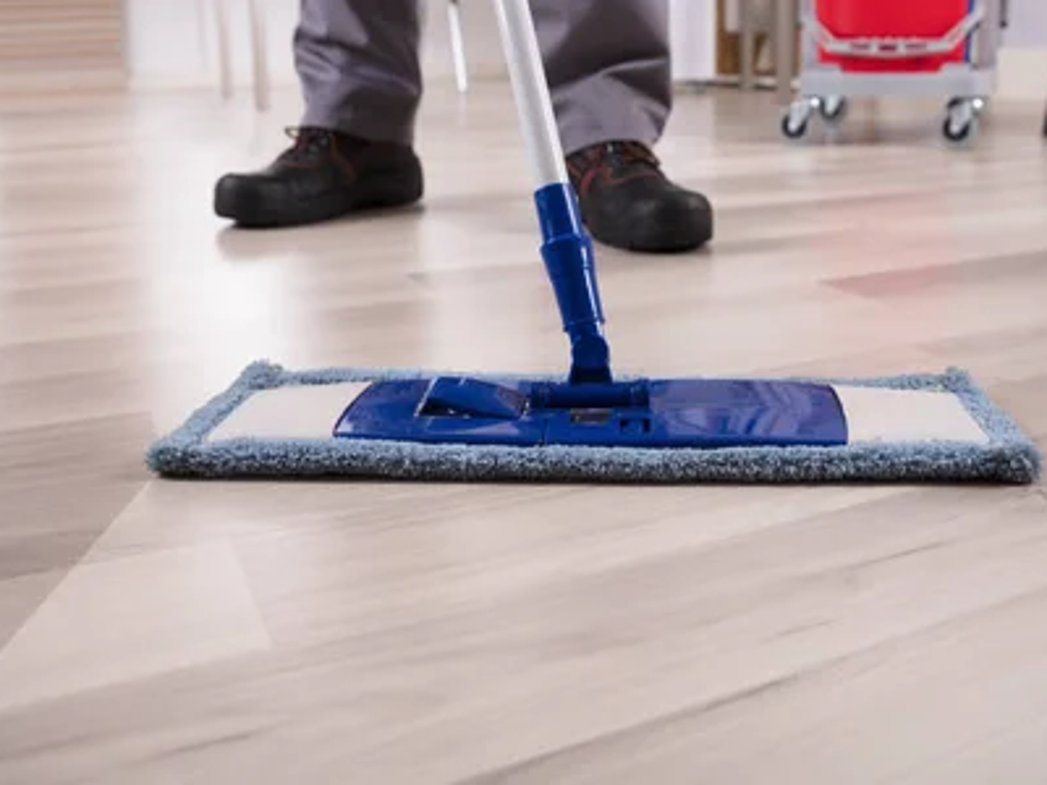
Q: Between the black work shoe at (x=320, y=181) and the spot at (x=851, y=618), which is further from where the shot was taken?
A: The black work shoe at (x=320, y=181)
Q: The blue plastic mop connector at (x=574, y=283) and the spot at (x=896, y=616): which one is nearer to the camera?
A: The spot at (x=896, y=616)
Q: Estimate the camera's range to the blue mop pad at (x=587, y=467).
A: ~109.2cm
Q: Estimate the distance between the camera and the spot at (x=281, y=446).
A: ~110.0cm
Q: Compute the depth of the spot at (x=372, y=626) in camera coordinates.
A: ~96.5cm
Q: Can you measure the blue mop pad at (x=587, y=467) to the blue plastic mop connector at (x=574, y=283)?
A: ~11.9cm
